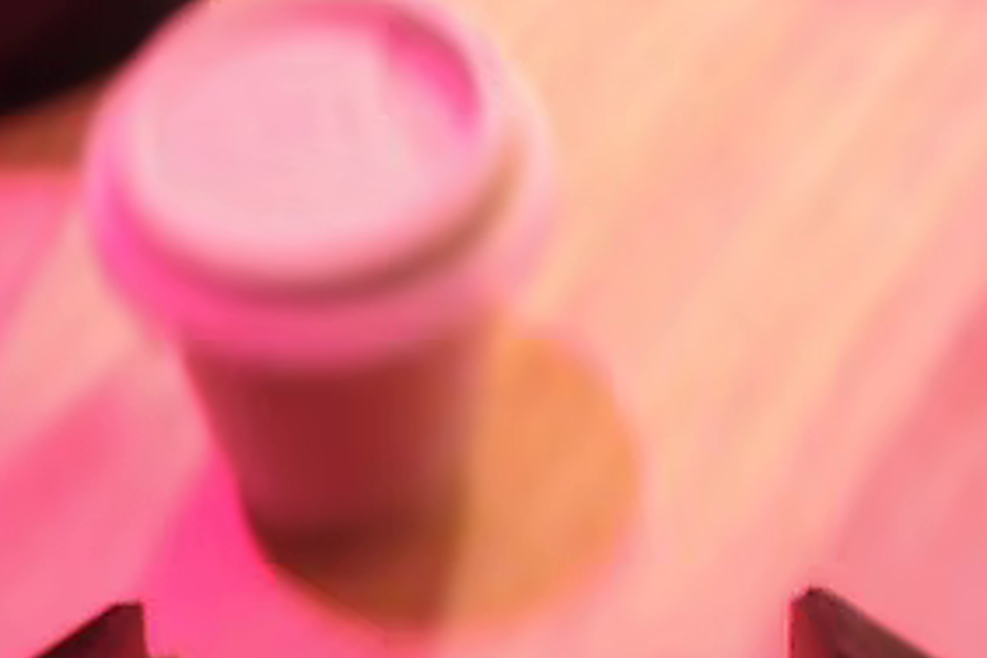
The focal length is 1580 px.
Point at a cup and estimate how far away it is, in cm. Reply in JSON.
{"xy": [323, 159], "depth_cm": 11.6}
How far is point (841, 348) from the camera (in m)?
0.16
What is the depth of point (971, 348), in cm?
15.6
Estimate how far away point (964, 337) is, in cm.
15.7
